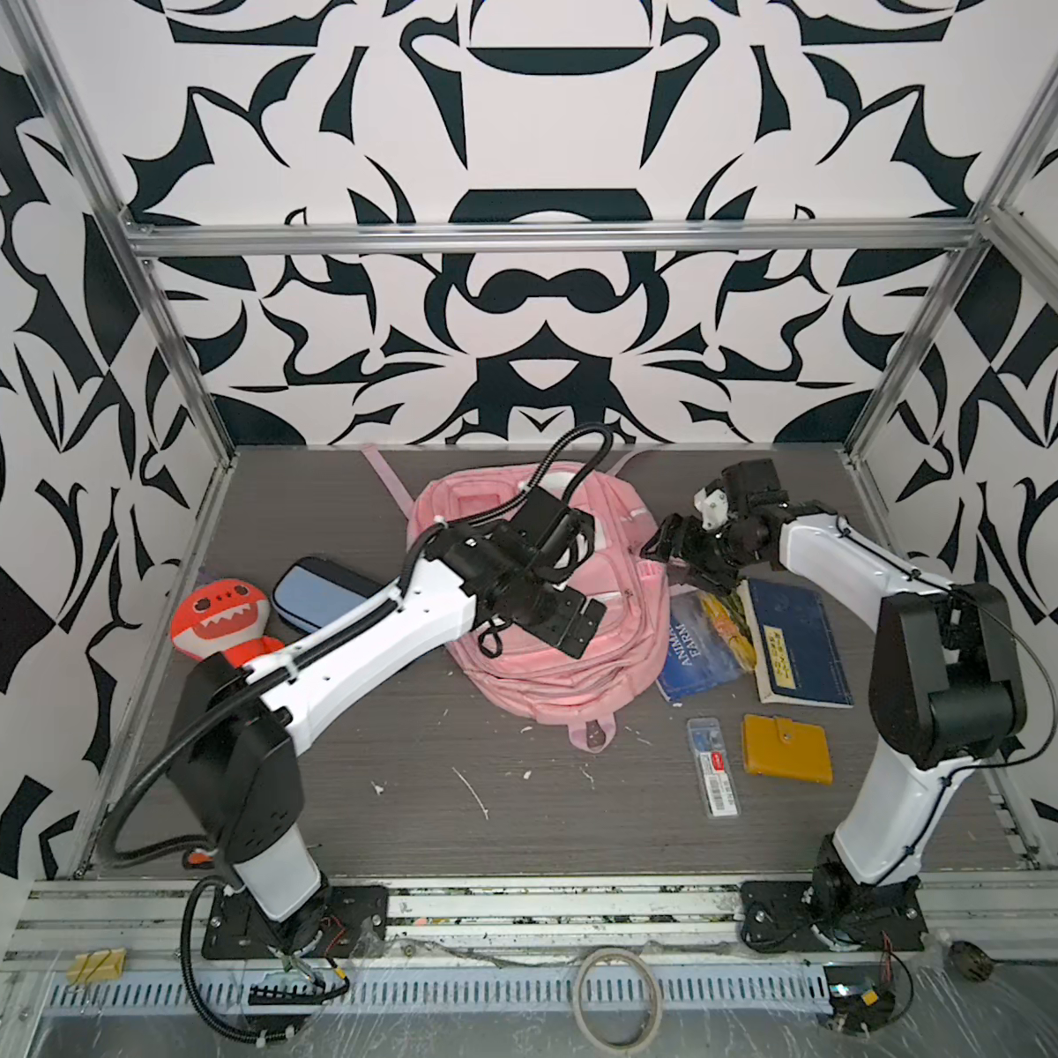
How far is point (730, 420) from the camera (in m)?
1.26
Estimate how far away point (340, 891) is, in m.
0.77
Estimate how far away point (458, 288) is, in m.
1.05
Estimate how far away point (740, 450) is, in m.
1.28
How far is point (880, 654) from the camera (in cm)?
54.1
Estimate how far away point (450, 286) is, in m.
1.05
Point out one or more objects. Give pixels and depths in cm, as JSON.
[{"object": "yellow tape piece", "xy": [96, 964], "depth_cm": 71.4}, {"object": "clear pen refill box", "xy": [711, 763], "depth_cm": 85.5}, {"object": "roll of clear tape", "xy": [649, 1037], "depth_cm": 67.6}]
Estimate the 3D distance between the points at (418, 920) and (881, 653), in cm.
58.0
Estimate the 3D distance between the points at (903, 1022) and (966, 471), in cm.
72.1
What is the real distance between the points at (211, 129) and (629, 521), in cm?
80.1
